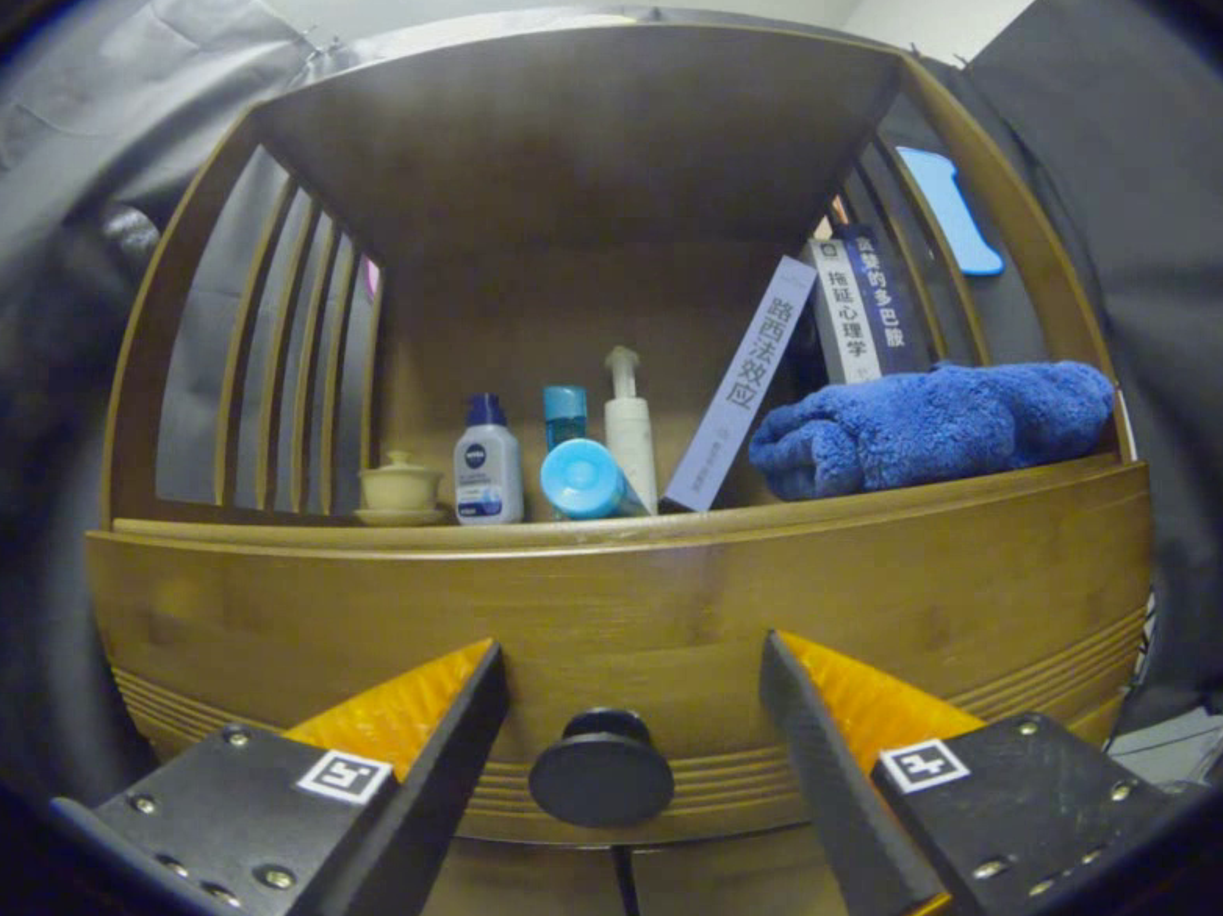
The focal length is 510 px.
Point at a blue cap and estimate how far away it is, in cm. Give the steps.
Pixel: (585, 486)
Edge pixels: (550, 501), (614, 461)
Size in the image = sqrt((614 - 550)^2 + (501 - 461)^2) = 75 px
Actual size ≈ 3.0 cm
Depth = focal length * actual size / size in the image = 510 * 3.0 / 75 = 20.4 cm
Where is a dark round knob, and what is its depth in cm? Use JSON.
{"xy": [585, 768], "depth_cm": 10.8}
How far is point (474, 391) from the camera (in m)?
0.550
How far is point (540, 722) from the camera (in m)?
0.146
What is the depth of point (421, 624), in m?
0.152
